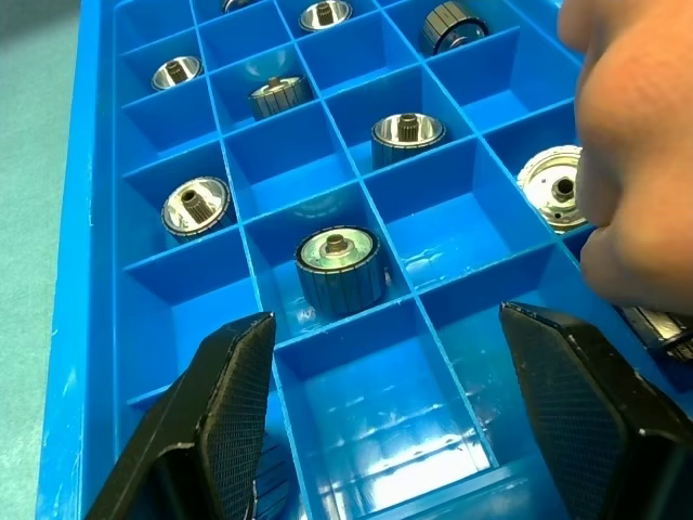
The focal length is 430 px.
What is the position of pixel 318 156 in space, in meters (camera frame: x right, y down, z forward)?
(-0.014, -0.056, 0.226)

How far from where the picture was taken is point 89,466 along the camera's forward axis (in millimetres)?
113

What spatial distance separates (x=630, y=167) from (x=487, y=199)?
114 mm

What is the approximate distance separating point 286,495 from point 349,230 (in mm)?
99

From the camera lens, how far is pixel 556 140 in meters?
0.187

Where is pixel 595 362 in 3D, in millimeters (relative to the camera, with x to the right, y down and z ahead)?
(41, 17, 71)

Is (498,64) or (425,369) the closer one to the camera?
(425,369)

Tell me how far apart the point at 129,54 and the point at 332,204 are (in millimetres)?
186

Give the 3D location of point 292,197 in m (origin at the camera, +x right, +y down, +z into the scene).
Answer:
(-0.027, -0.033, 0.217)

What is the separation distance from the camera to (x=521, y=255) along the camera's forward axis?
0.463ft

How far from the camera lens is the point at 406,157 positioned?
18.7cm

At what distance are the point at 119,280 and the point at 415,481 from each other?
130mm

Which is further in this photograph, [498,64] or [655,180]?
[498,64]

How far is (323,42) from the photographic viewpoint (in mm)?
235

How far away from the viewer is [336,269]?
15.7 cm

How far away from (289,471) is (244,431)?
0.074 metres

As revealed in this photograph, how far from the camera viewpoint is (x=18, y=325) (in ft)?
0.706

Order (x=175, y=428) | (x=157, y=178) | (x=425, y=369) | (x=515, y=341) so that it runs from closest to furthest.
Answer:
(x=175, y=428) → (x=515, y=341) → (x=425, y=369) → (x=157, y=178)

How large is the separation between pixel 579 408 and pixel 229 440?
0.059 m

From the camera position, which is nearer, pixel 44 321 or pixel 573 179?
pixel 573 179

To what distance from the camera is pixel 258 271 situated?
0.542 feet

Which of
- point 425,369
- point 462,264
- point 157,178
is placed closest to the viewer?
point 425,369

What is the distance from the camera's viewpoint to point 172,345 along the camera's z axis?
0.181 meters
